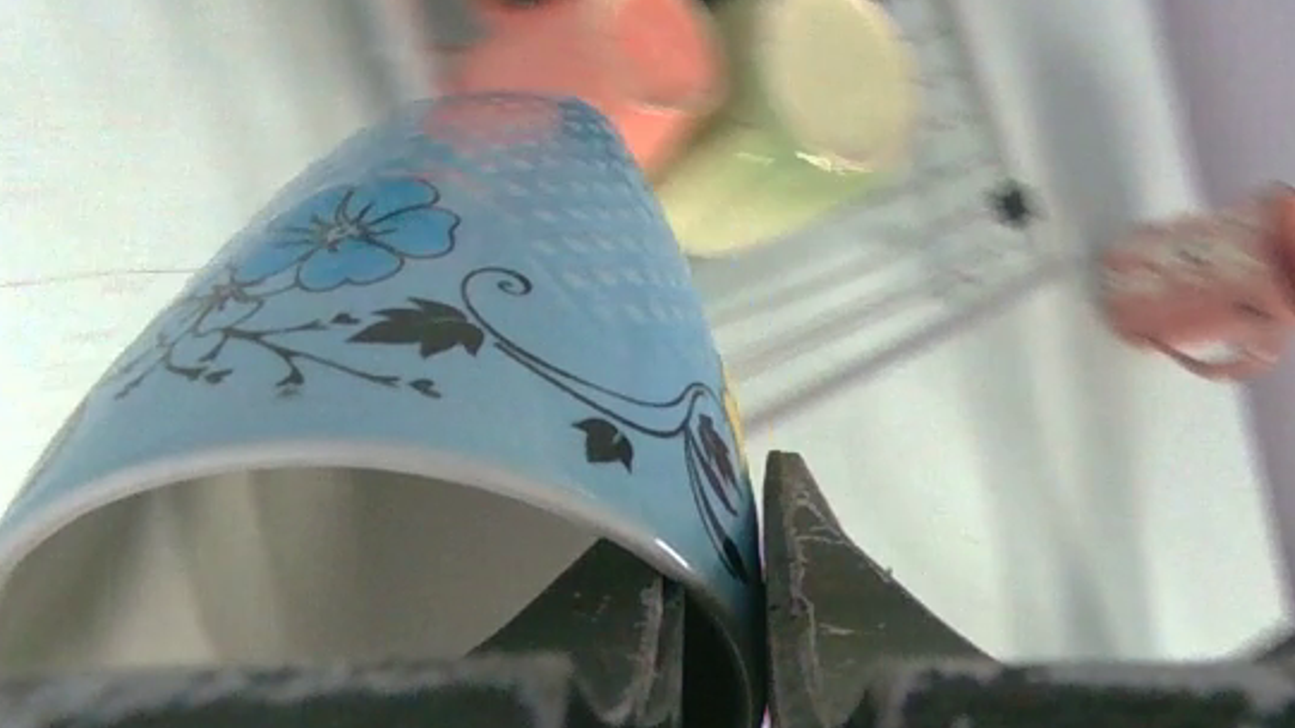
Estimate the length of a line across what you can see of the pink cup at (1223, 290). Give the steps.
Actual size ~ 10.3 cm
Opposite edges: (1202, 216), (1248, 377)
Size in the image = sqrt((1248 - 1202)**2 + (377 - 216)**2) = 167 px
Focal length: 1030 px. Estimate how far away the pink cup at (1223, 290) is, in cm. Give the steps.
Distance from the camera = focal length * actual size / size in the image = 1030 * 10.3 / 167 = 63.5 cm
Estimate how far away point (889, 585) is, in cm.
9.2
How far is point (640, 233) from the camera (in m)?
0.133
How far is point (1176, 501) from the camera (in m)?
0.703
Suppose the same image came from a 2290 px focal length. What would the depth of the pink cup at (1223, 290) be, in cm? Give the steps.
Distance from the camera = focal length * actual size / size in the image = 2290 * 10.3 / 167 = 141.2 cm
